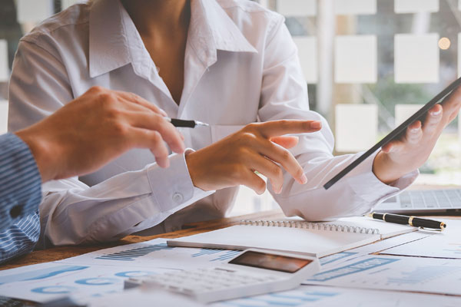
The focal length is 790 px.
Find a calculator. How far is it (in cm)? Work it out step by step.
Location: (235, 276)
Opposite edges: (126, 288), (320, 267)
Apparent span = sqrt((320 - 126)^2 + (288 - 267)^2) = 195 px
Actual span: about 19.3 cm
Depth = focal length * actual span / apparent span = 790 * 19.3 / 195 = 78.2 cm
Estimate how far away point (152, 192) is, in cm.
107.3
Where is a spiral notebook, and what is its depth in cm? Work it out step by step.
Location: (296, 236)
Opposite edges: (169, 240), (416, 229)
Apparent span = sqrt((416 - 169)^2 + (240 - 229)^2) = 247 px
Actual span: about 32.0 cm
Depth = focal length * actual span / apparent span = 790 * 32.0 / 247 = 102.3 cm
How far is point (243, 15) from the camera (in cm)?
144.1
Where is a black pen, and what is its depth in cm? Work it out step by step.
Location: (409, 220)
Opposite edges: (368, 214), (446, 226)
Apparent span = sqrt((446 - 368)^2 + (226 - 214)^2) = 79 px
Actual span: about 10.9 cm
Depth = focal length * actual span / apparent span = 790 * 10.9 / 79 = 109.0 cm
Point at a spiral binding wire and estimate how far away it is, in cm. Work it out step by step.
Location: (312, 226)
Opposite edges: (241, 221), (378, 230)
Apparent span = sqrt((378 - 241)^2 + (230 - 221)^2) = 137 px
Actual span: about 18.7 cm
Depth = focal length * actual span / apparent span = 790 * 18.7 / 137 = 107.8 cm
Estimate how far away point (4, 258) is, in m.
0.95
